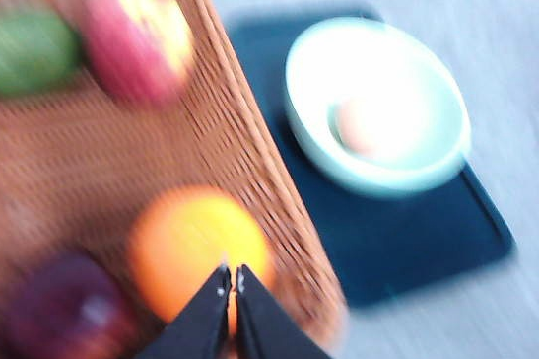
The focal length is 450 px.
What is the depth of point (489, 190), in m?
0.384
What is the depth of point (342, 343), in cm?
29.5
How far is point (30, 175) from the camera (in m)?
0.295
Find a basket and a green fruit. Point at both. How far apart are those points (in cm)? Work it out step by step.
Basket: pixel (57, 174), depth ≈ 30.0 cm
Green fruit: pixel (15, 48), depth ≈ 28.2 cm
Offset across the image ≈ 8.1 cm
Depth offset = 30.0 - 28.2 = 1.8 cm
Total distance = √(offset across the image² + depth offset²) = √(8.1² + 1.8²) = 8.3 cm
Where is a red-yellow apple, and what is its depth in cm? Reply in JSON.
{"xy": [140, 39], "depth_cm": 28.4}
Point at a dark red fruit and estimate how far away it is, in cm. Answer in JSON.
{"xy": [67, 322], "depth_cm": 20.6}
